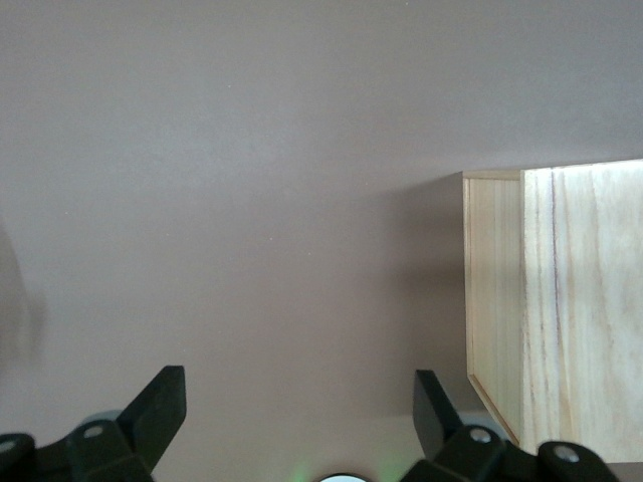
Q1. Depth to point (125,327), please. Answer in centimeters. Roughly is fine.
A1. Point (125,327) has a depth from the camera of 67 centimeters.

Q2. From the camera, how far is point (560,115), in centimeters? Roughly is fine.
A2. Point (560,115) has a depth from the camera of 58 centimeters.

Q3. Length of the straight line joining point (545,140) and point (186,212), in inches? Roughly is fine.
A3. The Euclidean distance from point (545,140) to point (186,212) measures 23 inches.

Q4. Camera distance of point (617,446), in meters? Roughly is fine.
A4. In camera coordinates, point (617,446) has a depth of 0.44 meters.

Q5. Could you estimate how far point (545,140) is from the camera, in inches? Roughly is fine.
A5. Relative to the camera, point (545,140) sits at a depth of 23 inches.

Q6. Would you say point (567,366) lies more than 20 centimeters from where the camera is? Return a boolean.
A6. True

